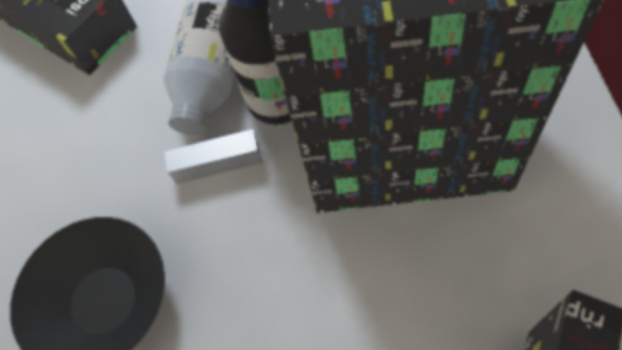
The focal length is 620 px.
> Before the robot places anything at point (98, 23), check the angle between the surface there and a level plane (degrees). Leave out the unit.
89
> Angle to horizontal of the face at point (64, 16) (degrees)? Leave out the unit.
0
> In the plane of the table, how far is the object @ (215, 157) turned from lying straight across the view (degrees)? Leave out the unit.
13
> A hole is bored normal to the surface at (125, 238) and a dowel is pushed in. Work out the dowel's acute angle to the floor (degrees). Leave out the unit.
47
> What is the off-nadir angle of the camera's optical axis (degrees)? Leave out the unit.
25
